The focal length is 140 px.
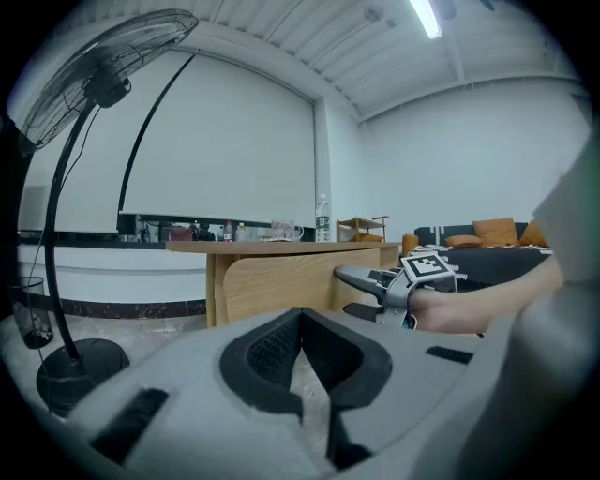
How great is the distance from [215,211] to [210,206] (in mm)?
50

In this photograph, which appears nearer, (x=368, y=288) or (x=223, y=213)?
(x=368, y=288)

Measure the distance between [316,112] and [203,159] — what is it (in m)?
1.765

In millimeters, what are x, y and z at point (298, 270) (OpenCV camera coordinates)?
(-3, 43, 197)

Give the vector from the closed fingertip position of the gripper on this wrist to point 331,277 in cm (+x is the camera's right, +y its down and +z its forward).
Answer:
(4.5, 1.3, 13.0)

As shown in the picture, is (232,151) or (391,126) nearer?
(232,151)

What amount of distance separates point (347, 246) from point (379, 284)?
0.336 feet

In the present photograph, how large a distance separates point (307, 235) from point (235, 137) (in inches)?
50.85

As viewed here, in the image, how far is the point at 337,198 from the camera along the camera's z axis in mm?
1566

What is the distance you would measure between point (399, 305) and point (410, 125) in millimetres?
2933

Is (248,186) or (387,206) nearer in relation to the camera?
(248,186)

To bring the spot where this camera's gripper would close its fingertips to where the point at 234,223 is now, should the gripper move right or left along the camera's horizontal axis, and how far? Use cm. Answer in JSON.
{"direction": "left", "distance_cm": 53.4}

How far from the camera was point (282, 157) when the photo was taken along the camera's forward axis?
53.49 inches

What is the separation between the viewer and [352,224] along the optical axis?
152.4cm

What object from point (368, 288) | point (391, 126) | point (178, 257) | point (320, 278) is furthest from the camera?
point (391, 126)

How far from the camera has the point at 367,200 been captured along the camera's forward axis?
2069 millimetres

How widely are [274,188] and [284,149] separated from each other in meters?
0.501

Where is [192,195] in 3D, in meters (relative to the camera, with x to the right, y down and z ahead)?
(-0.784, -0.324, 0.858)

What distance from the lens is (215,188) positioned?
3.150 ft

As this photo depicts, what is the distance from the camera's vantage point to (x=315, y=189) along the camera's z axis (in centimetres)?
165.4

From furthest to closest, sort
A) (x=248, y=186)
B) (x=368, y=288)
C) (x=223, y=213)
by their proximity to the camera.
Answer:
(x=248, y=186), (x=223, y=213), (x=368, y=288)

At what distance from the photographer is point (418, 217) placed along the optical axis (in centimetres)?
165.0

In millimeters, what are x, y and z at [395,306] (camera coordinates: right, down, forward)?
(119, 84, 150)

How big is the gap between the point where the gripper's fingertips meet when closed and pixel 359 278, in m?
0.128

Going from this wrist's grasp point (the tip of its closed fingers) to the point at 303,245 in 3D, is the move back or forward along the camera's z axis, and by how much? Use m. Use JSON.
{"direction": "forward", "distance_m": 0.092}

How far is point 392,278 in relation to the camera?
0.619 ft

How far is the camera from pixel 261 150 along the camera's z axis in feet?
3.941
